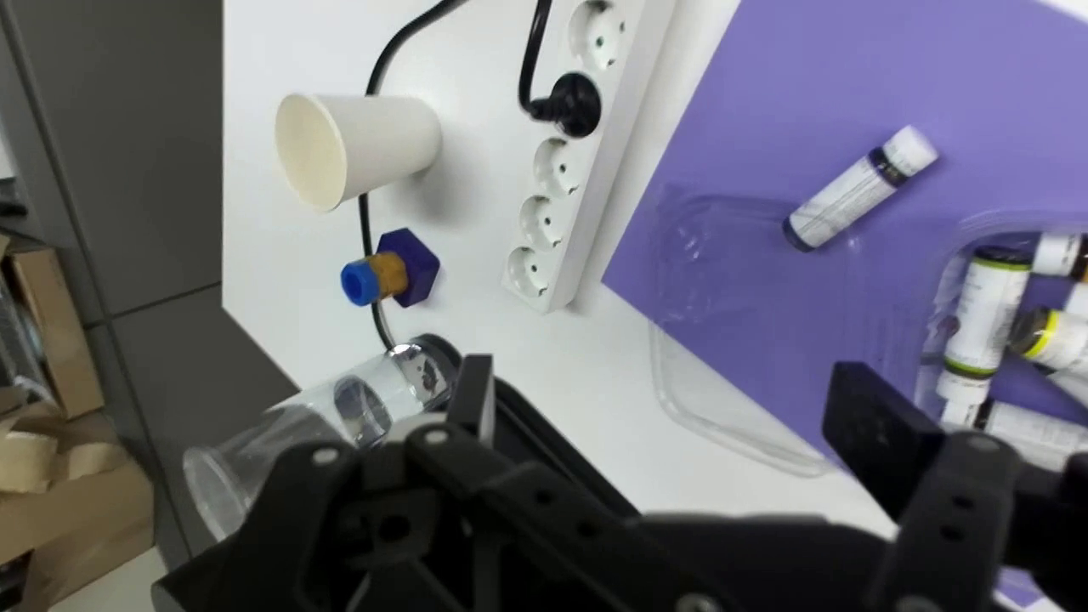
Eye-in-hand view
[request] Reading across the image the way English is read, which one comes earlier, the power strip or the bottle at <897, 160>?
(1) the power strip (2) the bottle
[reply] 1
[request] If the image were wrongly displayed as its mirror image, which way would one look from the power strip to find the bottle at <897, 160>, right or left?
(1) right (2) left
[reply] 2
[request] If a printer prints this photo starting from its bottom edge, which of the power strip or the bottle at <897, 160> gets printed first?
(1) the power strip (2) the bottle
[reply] 2
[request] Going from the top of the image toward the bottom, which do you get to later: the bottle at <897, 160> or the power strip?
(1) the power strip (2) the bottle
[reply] 2
